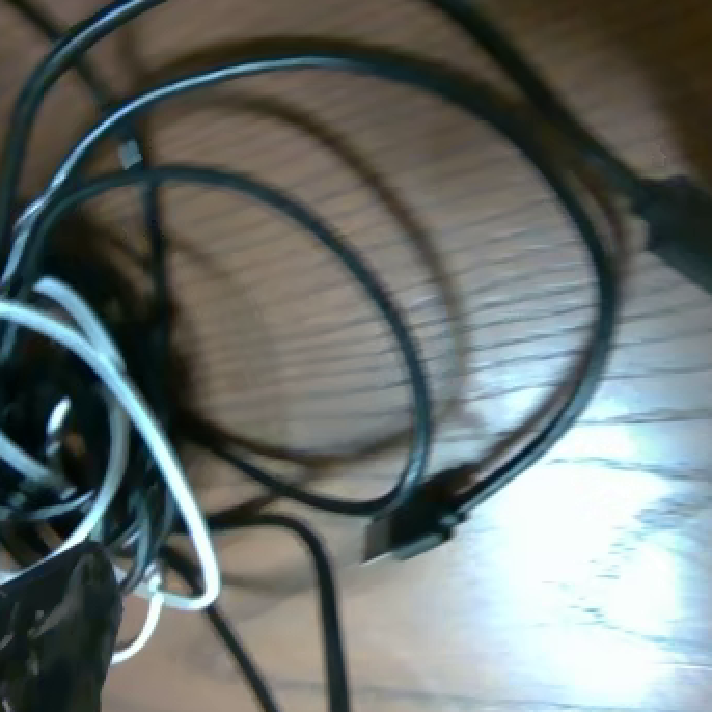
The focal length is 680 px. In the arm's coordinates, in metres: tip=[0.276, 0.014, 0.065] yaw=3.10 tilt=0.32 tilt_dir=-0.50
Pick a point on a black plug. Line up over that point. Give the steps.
Black plug: pixel (702, 243)
Where the gripper would land: (528, 413)
Offset right in the image ~ 0.035 m
Offset up in the image ~ 0.044 m
Image right, in the arm's axes = (cos(yaw), sin(yaw)) = (cos(3.10), sin(3.10)) = (-0.999, 0.042)
Image up, in the arm's axes = (-sin(yaw), cos(yaw)) = (-0.042, -0.999)
Move = offset right * image right + offset up * image up = 0.035 * (-0.999, 0.042) + 0.044 * (-0.042, -0.999) = (-0.037, -0.042) m
Goal = tip + move = (0.276, 0.014) + (-0.037, -0.042) = (0.239, -0.028) m
Distance to move = sqrt((-0.037)**2 + (-0.042)**2) = 0.056 m
Lined up already (within 0.02 m)? 0.056 >= 0.02, so no
